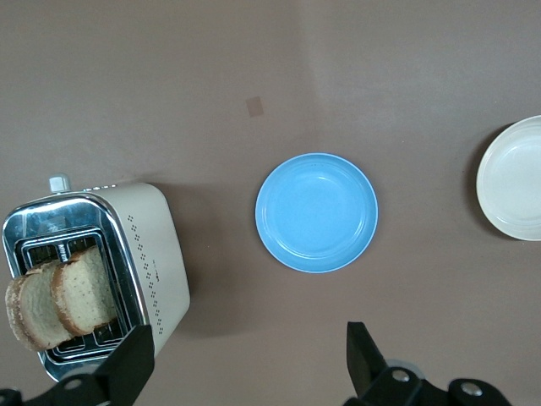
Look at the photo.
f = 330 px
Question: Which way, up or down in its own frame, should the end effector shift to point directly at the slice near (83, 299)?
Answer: Down.

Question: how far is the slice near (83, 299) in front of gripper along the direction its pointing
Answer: 8.4 inches.

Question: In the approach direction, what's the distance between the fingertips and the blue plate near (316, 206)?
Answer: 15.3 inches.

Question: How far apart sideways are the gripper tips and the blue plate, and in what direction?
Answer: 3.2 inches to the right.

